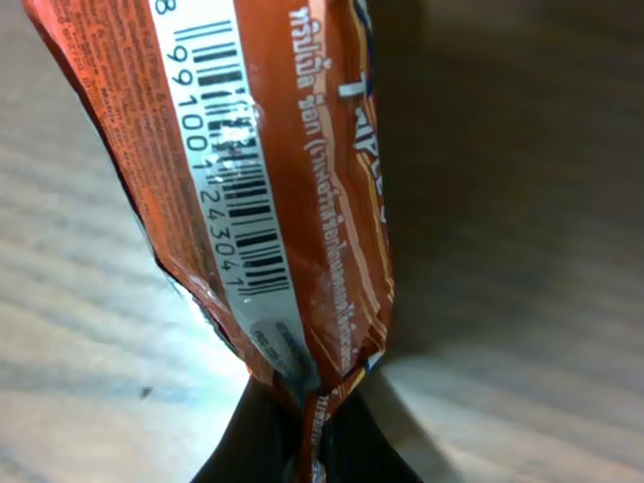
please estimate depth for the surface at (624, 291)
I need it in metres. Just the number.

0.082

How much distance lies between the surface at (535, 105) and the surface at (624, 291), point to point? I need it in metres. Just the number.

0.039

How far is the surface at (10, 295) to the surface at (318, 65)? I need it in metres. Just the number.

0.100

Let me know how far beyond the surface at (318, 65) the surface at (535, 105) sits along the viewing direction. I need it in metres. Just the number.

0.020

